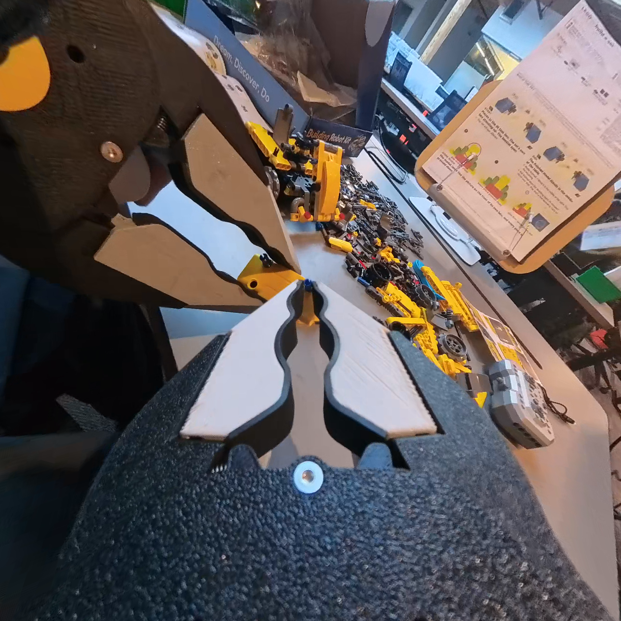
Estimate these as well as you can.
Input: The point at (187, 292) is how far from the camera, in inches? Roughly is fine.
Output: 5 inches
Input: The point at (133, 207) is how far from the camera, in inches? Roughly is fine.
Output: 8 inches
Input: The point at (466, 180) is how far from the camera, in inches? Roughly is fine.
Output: 21 inches
